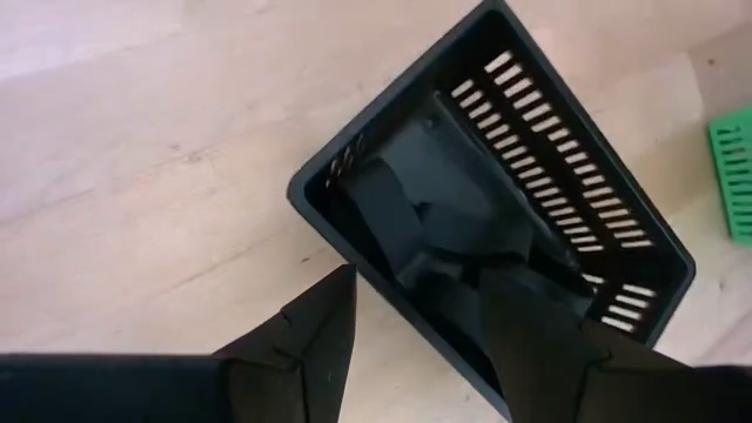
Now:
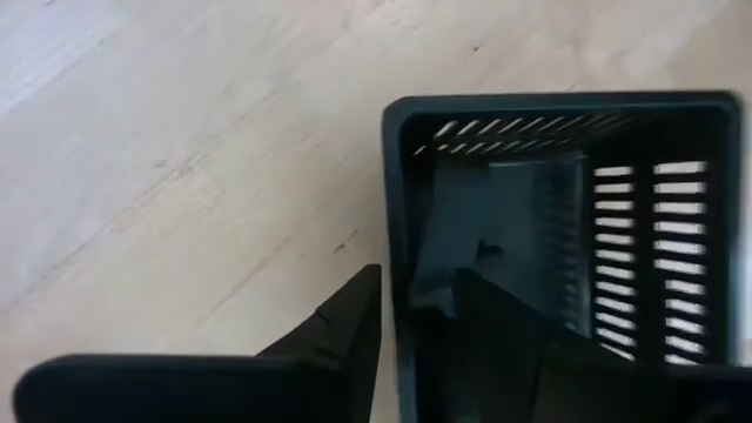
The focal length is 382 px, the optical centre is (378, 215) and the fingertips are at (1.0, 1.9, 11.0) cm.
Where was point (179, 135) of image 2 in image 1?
[198, 130]
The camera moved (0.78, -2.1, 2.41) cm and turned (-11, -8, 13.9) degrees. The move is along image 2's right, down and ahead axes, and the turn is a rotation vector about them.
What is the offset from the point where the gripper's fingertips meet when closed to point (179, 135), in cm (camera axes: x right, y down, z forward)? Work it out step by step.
Same point in image 1: (198, 130)
Lens distortion: small
Corrected for the turn = (198, 130) rotated by (11, 8, -13.9) degrees = (229, 97)
Disparity in x = 229 - 179 = 50 px
Pixels from centre = 229 - 378 = -149 px
Depth = (focal length × move right - pixels from centre × move ahead) / disparity = (382 × 0.78 - (-149) × 2.41) / 50 = (297.96 - (-359.09)) / 50 = 657.05 / 50 = 13.1 cm
Right of the camera = (x - centre x) × depth / focal length = (179 - 378) × 13.1 / 382 = -6.8 cm
Down from the camera = (y - centre y) × depth / focal length = (135 - 215) × 13.1 / 382 = -2.7 cm
Offset = (right, down, depth) - fingertips = (-6.8, -2.7, 13.1) - (1.0, 1.9, 11.0) = (-7.8, -4.6, 2.1) cm
Would the fingertips close on that exact spot? no
